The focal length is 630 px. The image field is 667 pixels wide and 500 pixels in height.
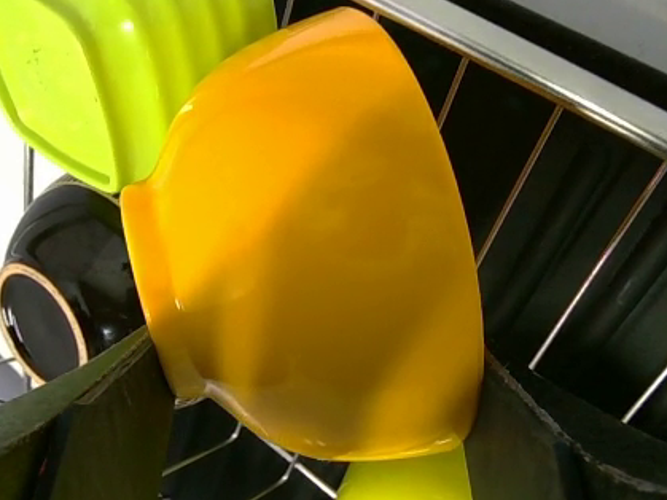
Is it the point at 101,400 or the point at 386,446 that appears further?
the point at 386,446

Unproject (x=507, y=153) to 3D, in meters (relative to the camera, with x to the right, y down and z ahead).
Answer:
(0.056, -0.031, 0.201)

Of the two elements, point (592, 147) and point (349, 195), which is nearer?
point (349, 195)

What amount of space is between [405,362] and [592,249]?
108 millimetres

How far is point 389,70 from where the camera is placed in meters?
0.114

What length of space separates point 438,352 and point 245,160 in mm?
51

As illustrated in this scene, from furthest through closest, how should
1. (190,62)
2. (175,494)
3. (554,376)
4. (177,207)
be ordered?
(175,494)
(554,376)
(190,62)
(177,207)

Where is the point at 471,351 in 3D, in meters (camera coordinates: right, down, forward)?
(0.026, 0.019, 0.116)

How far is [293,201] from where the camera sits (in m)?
0.112

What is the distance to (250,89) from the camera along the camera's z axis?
12.3 centimetres

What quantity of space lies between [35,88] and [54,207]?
2.28 inches

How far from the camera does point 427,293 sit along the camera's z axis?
0.112 meters

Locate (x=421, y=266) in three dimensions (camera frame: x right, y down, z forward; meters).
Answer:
(0.016, 0.003, 0.111)

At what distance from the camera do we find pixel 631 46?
0.648ft

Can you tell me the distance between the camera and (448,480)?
0.174m

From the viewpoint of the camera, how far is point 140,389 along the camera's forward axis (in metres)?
0.112

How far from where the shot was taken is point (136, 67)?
0.156 meters

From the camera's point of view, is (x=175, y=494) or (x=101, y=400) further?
(x=175, y=494)

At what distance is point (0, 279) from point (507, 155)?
18.5 cm

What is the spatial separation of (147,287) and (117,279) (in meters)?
0.095

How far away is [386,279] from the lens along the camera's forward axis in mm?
112

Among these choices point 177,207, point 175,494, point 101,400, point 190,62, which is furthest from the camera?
point 175,494

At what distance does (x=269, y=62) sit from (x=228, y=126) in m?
0.016
